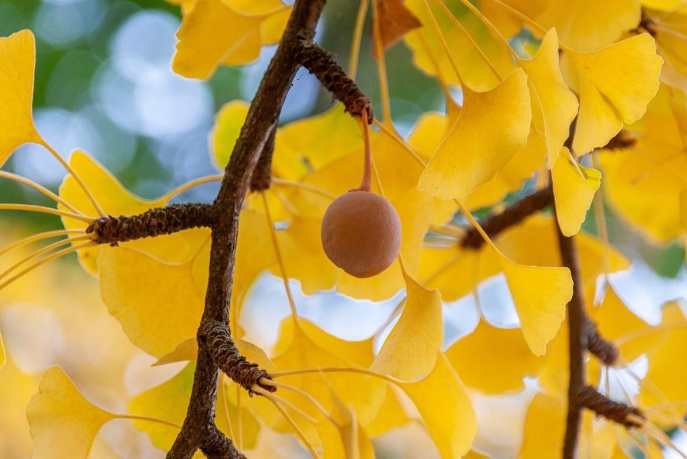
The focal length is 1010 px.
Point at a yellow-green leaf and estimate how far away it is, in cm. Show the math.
Location: (551, 95)
Edges: (547, 33), (552, 165)
Size in pixels = √((552 − 547)² + (165 − 33)²) = 132 px
Actual size ≈ 3.7 cm
Distance from the camera = focal length × actual size ÷ size in pixels = 1010 × 3.7 ÷ 132 = 28.3 cm
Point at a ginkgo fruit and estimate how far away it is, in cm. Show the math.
Location: (361, 233)
Edges: (352, 190), (371, 277)
Size in pixels = √((371 − 352)² + (277 − 190)²) = 89 px
Actual size ≈ 2.5 cm
Distance from the camera = focal length × actual size ÷ size in pixels = 1010 × 2.5 ÷ 89 = 28.4 cm
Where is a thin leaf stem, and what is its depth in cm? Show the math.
Location: (75, 177)
Edges: (42, 138), (106, 216)
Size in pixels = √((106 − 42)² + (216 − 138)²) = 101 px
Actual size ≈ 3.4 cm
Distance from the camera = focal length × actual size ÷ size in pixels = 1010 × 3.4 ÷ 101 = 34.0 cm
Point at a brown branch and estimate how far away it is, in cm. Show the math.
Location: (152, 223)
Edges: (87, 232), (214, 213)
Size in pixels = √((214 − 87)² + (232 − 213)²) = 128 px
Actual size ≈ 4.0 cm
Distance from the camera = focal length × actual size ÷ size in pixels = 1010 × 4.0 ÷ 128 = 31.6 cm
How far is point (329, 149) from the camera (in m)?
0.447
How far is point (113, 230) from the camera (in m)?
0.317
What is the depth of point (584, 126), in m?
0.294
